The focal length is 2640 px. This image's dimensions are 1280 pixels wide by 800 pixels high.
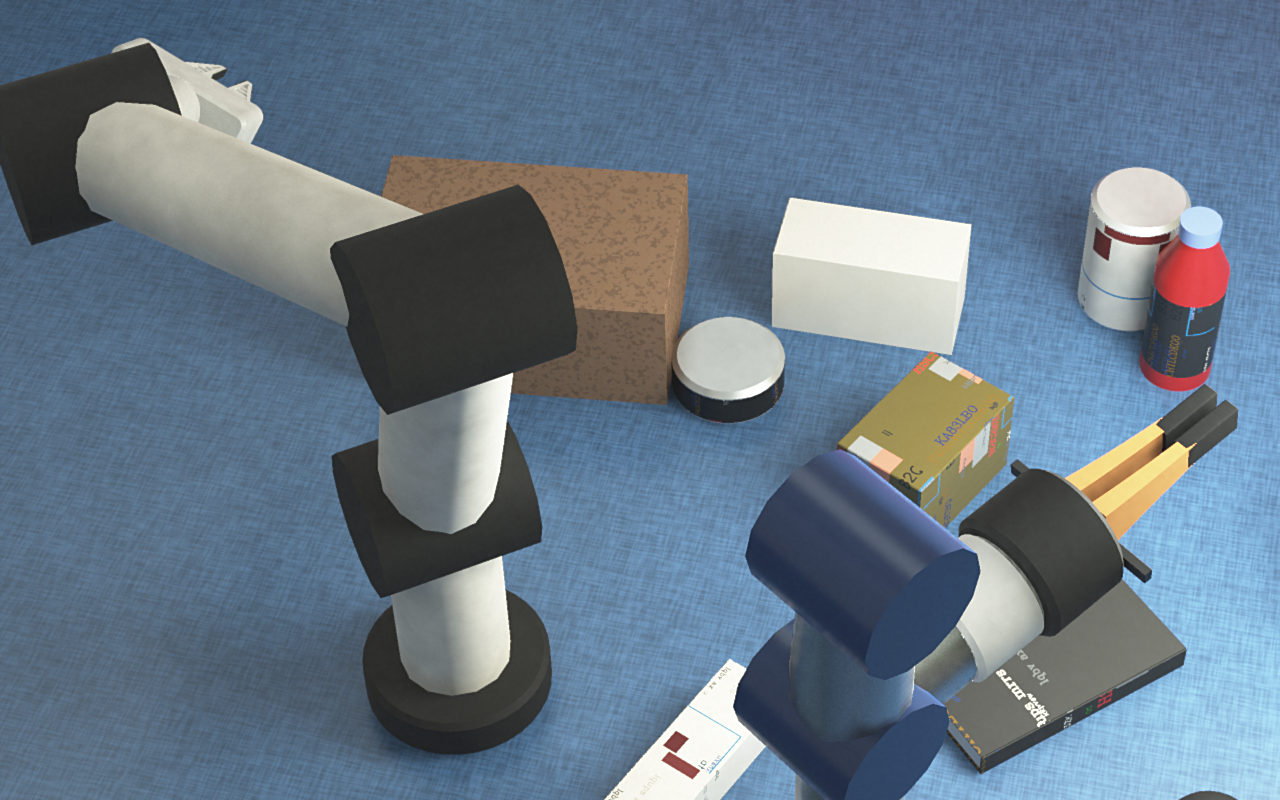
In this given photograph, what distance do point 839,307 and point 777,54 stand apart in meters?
0.34

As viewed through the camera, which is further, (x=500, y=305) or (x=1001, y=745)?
(x=1001, y=745)

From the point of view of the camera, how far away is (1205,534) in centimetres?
189.4

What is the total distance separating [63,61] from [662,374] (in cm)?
66.1

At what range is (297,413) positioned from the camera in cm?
199.5

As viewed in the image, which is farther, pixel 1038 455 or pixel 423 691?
pixel 1038 455

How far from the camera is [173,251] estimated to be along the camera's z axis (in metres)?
2.12

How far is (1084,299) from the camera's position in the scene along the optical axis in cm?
203.3

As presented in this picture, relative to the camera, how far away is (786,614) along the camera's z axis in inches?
73.01

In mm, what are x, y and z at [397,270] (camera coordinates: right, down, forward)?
(-127, -68, 1381)

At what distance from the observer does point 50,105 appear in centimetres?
157.3

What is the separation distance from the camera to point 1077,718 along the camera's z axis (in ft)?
5.85

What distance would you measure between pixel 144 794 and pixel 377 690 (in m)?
0.17

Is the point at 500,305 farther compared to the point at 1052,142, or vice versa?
the point at 1052,142

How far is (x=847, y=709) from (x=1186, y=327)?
717 millimetres

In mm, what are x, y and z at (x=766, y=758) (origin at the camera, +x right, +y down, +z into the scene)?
(85, 241, 1773)

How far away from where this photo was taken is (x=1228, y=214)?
2.11 metres
